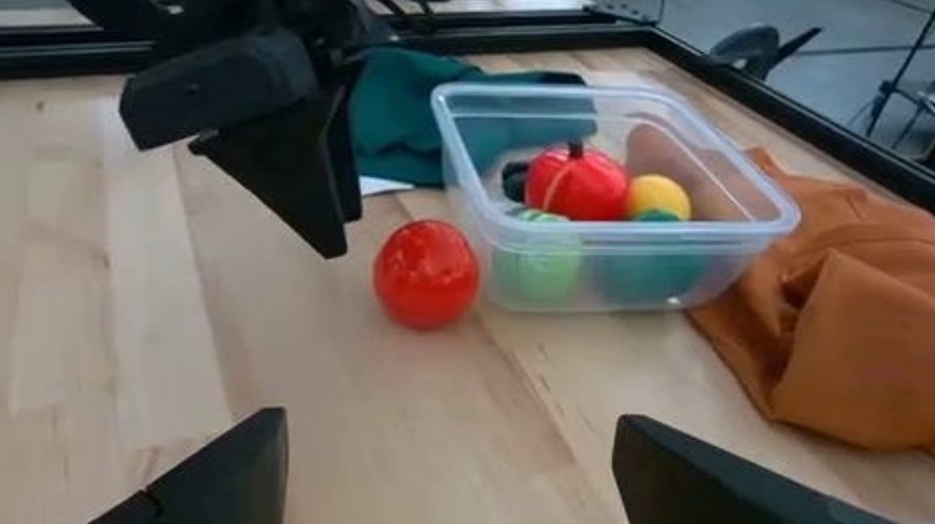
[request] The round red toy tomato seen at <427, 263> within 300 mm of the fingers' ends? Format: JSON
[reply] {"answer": true}
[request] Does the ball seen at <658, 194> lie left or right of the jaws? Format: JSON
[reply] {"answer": "right"}
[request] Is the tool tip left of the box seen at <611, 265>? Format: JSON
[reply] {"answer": true}
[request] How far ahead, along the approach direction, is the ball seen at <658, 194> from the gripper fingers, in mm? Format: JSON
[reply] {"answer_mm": 293}
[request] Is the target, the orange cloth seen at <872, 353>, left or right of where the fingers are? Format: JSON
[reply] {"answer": "right"}
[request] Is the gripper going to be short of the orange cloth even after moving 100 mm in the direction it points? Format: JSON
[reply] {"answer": true}
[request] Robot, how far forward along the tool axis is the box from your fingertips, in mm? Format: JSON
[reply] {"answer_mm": 221}
